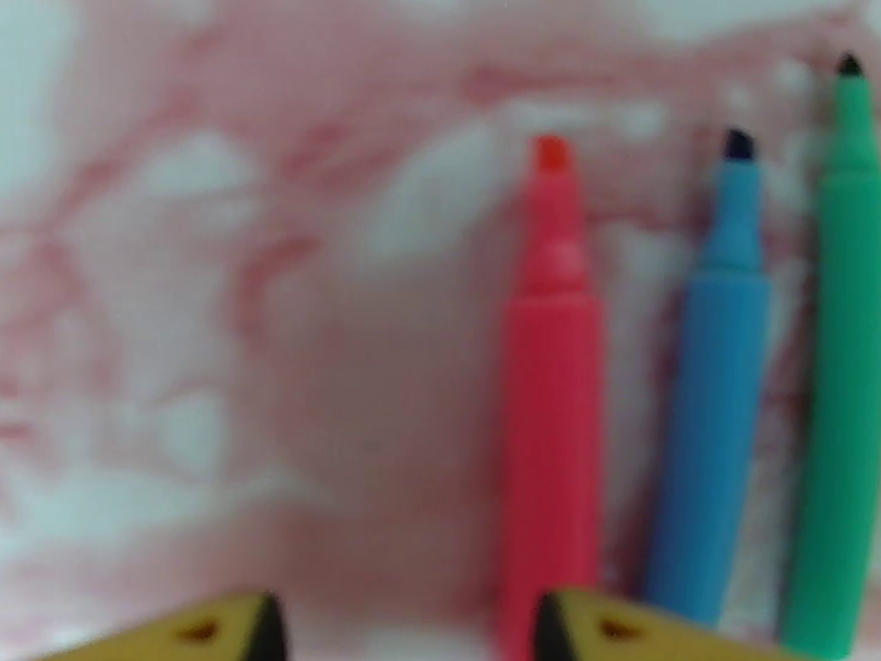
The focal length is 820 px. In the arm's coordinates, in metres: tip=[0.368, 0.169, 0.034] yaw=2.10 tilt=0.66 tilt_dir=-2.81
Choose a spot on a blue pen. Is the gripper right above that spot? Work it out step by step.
Blue pen: pixel (721, 359)
Spot straight below the gripper: (394, 574)
Error right in the image ≈ 0.051 m
Error up in the image ≈ 0.034 m
Image right, in the arm's axes = (cos(yaw), sin(yaw)) = (cos(2.10), sin(2.10)) = (-0.505, 0.863)
Image up, in the arm's axes = (-sin(yaw), cos(yaw)) = (-0.863, -0.505)
Move = error right × image right + error up × image up = 0.051 × (-0.505, 0.863) + 0.034 × (-0.863, -0.505) = (-0.055, 0.027) m
Goal = tip + move = (0.368, 0.169) + (-0.055, 0.027) = (0.313, 0.196) m
Distance to move = √((-0.055)² + 0.027²) = 0.061 m
Lined up (within 0.02 m)? 0.061 ≥ 0.02, so no
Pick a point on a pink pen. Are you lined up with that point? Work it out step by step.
Pink pen: pixel (554, 359)
Spot straight below the gripper: (394, 574)
Error right in the image ≈ 0.023 m
Error up in the image ≈ 0.035 m
Image right, in the arm's axes = (cos(yaw), sin(yaw)) = (cos(2.10), sin(2.10)) = (-0.505, 0.863)
Image up, in the arm's axes = (-sin(yaw), cos(yaw)) = (-0.863, -0.505)
Move = error right × image right + error up × image up = 0.023 × (-0.505, 0.863) + 0.035 × (-0.863, -0.505) = (-0.042, 0.002) m
Goal = tip + move = (0.368, 0.169) + (-0.042, 0.002) = (0.326, 0.171) m
Distance to move = √((-0.042)² + 0.002²) = 0.042 m
Lined up (within 0.02 m)? 0.042 ≥ 0.02, so no
